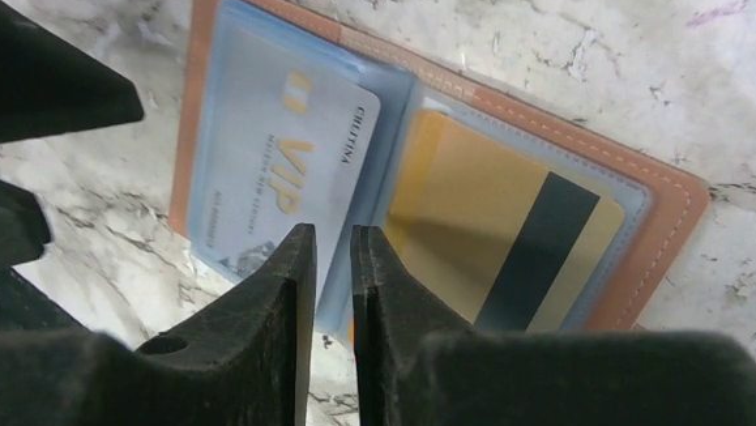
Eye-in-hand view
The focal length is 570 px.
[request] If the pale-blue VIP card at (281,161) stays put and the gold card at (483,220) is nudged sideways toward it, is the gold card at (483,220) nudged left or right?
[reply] left
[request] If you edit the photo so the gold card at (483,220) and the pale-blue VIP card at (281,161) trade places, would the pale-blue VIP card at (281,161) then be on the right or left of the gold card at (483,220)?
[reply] right
